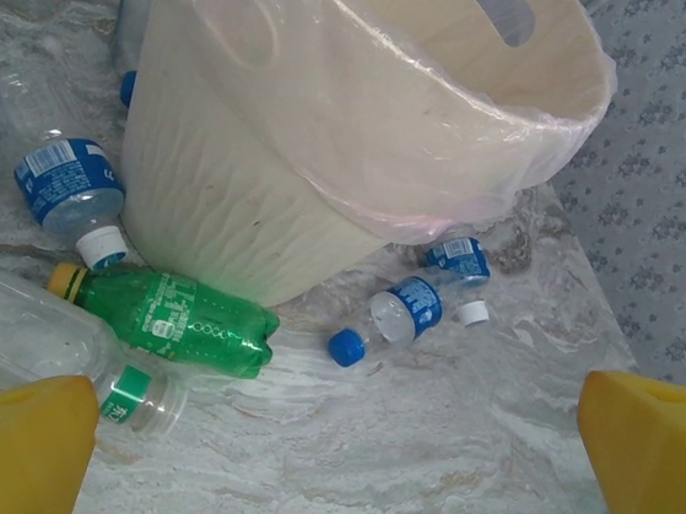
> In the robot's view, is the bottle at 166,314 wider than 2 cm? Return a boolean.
true
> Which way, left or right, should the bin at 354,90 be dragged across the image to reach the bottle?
left
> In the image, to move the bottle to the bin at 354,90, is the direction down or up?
up
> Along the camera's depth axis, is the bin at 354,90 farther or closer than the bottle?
closer
